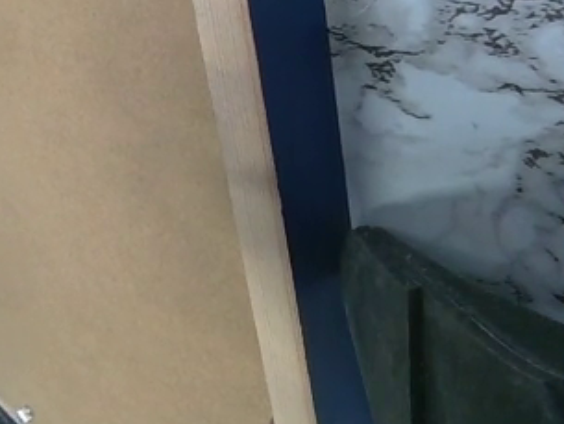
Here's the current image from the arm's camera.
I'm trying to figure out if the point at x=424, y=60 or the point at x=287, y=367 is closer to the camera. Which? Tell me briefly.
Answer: That would be the point at x=424, y=60.
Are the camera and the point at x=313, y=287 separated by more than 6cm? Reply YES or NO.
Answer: YES
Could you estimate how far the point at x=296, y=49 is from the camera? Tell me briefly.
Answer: It's 13.3cm away.
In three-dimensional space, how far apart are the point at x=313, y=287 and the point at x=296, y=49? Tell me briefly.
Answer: That's roughly 5.1cm.
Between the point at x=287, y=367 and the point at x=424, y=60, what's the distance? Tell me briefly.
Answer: Roughly 7.6cm.
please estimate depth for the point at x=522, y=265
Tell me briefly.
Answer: Approximately 13.3cm.
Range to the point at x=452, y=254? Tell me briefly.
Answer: Roughly 14.2cm from the viewpoint.
